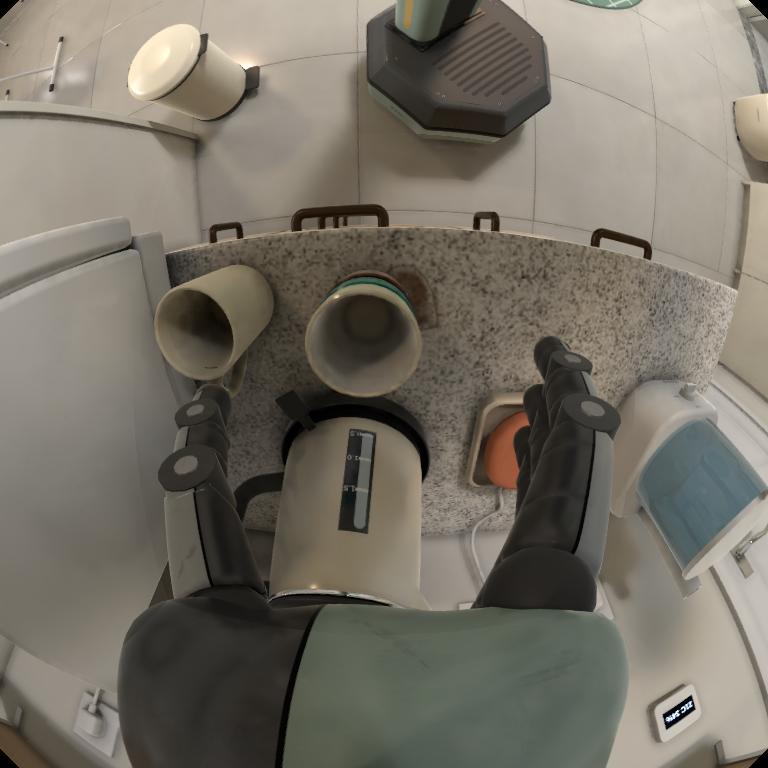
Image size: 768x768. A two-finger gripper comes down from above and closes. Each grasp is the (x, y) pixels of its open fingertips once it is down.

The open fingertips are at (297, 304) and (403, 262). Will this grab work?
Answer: No

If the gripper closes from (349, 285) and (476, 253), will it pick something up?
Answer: No

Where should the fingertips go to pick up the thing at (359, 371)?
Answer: [[315, 303], [421, 321]]

